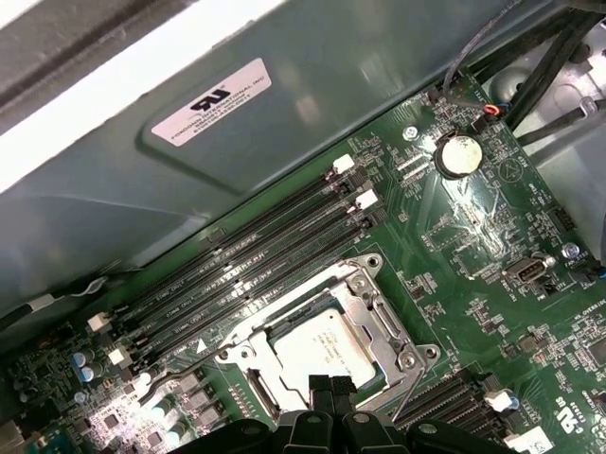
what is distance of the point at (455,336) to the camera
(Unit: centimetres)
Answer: 19.3 cm from the camera.
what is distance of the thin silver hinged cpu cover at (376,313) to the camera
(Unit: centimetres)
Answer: 18.9 cm from the camera.
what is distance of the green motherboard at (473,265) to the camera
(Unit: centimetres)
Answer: 19.2 cm from the camera.
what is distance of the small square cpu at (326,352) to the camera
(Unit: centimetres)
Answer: 18.9 cm from the camera.
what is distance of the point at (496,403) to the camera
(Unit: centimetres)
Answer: 17.3 cm from the camera.
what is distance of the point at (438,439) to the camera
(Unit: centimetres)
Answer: 9.7 cm from the camera.
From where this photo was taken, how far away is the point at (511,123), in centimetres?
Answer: 20.1 cm, roughly.
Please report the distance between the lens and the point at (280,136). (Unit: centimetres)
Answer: It's 14.2 cm away.
